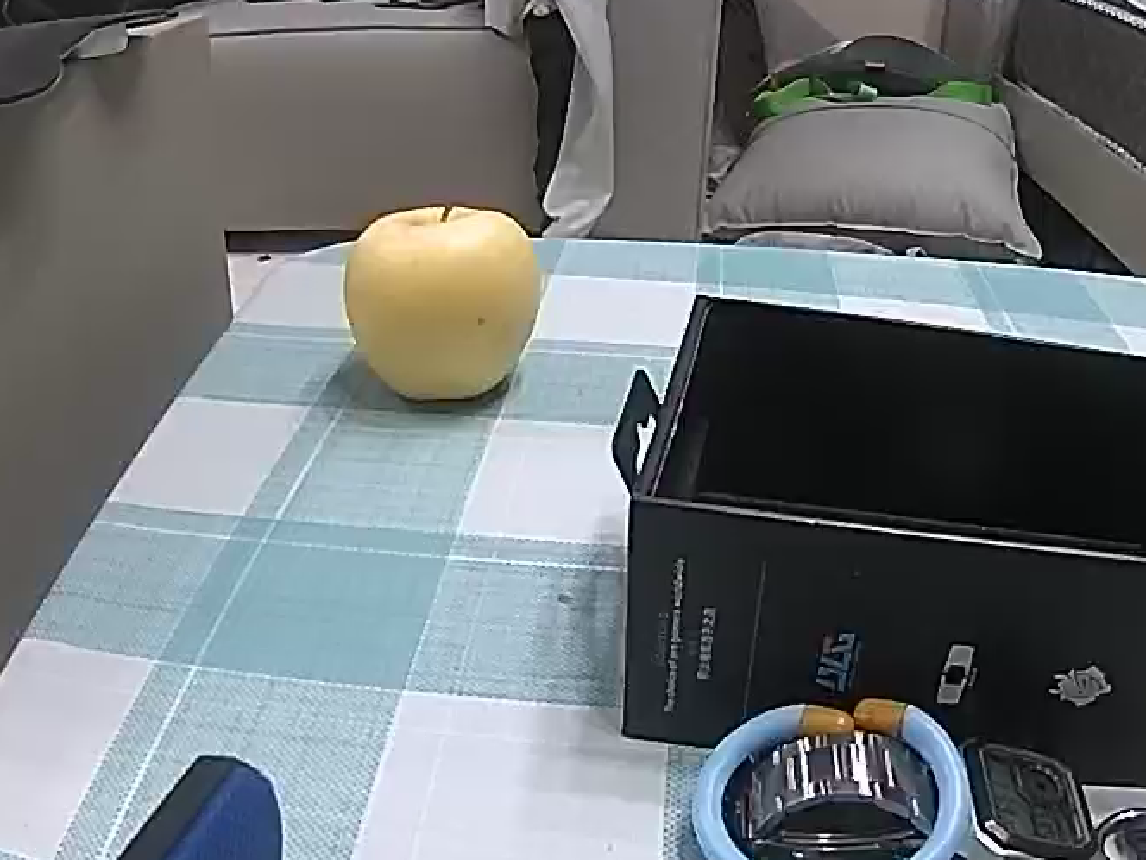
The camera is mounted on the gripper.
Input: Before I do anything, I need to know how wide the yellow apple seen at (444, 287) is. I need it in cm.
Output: 7.2 centimeters.
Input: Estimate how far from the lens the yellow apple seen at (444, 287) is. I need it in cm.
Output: 36.3 centimeters.
